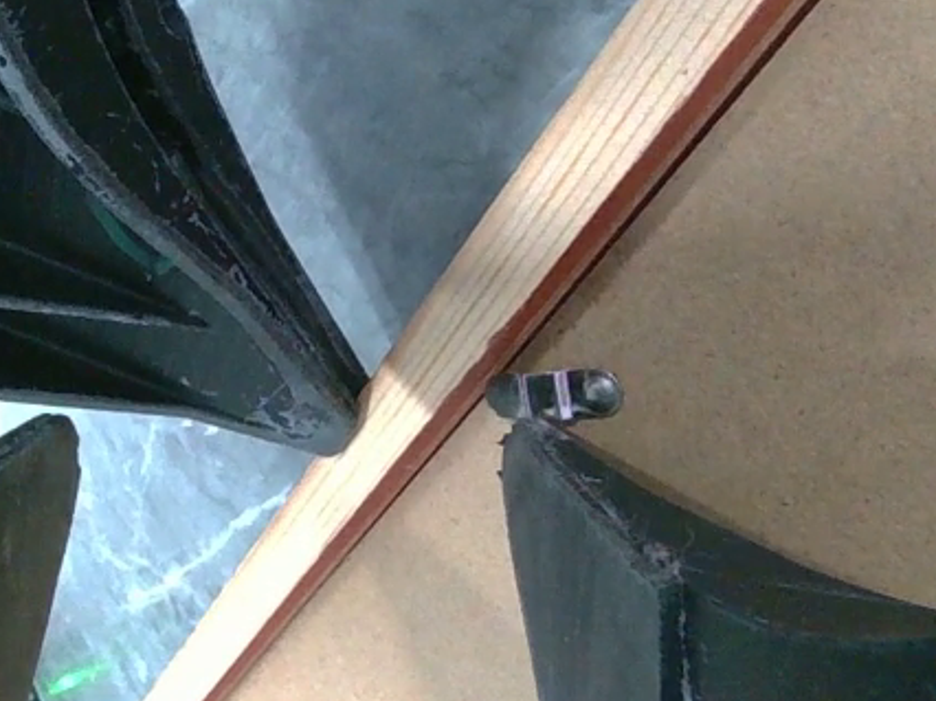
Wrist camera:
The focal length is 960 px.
**Is the small metal clip seen at (565, 396) less than 1 in from the gripper's fingertips? Reply YES or NO.**
NO

